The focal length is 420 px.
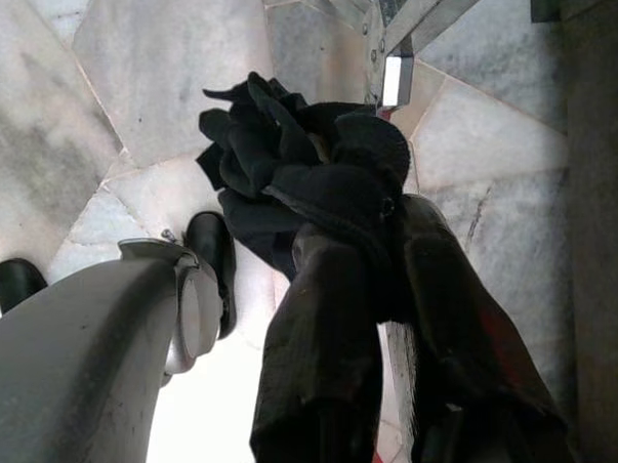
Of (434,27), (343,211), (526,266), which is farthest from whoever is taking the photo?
(526,266)

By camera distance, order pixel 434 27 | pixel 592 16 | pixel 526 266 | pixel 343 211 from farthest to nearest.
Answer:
pixel 526 266 → pixel 592 16 → pixel 434 27 → pixel 343 211

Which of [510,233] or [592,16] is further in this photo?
[510,233]

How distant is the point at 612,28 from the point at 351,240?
55.1cm

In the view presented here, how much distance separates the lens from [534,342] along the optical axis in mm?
714

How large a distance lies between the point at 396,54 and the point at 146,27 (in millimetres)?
481

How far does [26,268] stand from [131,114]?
0.277 m

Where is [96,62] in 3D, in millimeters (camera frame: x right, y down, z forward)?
(-306, -244, 594)

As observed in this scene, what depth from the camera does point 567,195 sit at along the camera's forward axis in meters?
0.683

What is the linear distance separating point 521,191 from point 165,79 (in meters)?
0.579

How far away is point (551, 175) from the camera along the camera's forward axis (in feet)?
2.210

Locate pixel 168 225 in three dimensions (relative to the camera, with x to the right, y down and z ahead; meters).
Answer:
(-0.212, -0.008, 0.629)

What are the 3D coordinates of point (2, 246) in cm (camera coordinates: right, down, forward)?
(-45.4, 2.2, 61.2)

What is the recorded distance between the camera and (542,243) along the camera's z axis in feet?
2.262

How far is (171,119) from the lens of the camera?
61.0 centimetres

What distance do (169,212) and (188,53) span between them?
0.234 m

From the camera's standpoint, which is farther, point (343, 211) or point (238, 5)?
point (238, 5)

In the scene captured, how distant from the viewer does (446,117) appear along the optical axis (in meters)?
0.645

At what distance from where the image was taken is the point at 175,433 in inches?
26.51

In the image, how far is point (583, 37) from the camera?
1.653ft

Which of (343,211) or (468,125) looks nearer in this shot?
(343,211)

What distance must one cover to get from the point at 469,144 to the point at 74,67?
603 millimetres

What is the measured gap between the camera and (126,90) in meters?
0.601
